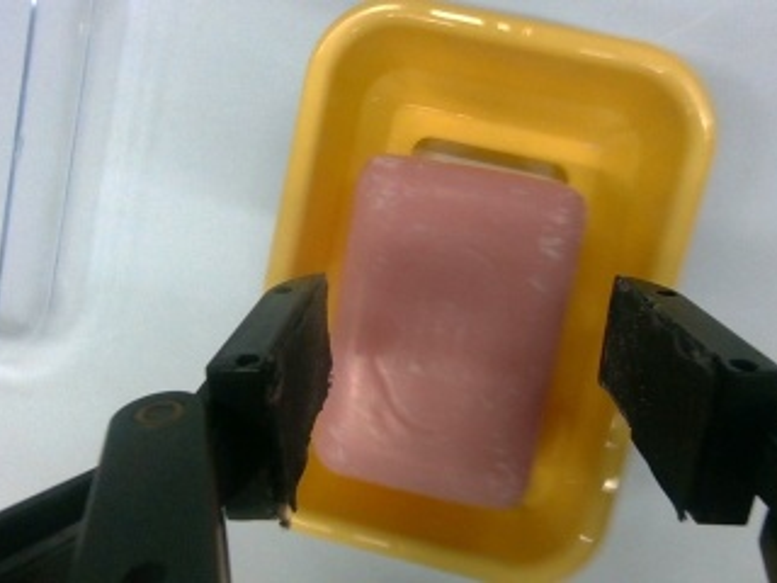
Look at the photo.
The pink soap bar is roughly 2in across.
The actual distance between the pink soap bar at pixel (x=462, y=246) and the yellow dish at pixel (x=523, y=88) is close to 2in.
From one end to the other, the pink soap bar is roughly 3in.
